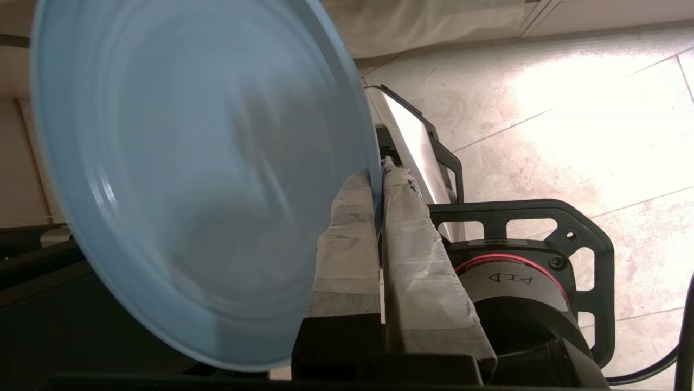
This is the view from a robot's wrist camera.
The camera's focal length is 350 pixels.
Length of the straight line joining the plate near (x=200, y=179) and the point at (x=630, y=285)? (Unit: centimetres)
125.7 cm
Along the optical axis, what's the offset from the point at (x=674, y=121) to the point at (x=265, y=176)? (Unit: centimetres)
-69.5 cm
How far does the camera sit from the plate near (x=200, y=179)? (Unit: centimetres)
21.0 cm
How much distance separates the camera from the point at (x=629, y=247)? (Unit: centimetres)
99.7 cm
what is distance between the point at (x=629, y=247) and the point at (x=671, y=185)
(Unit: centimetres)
19.5 cm
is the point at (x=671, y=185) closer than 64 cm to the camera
no
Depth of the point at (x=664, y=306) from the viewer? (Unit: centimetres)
101.2 cm
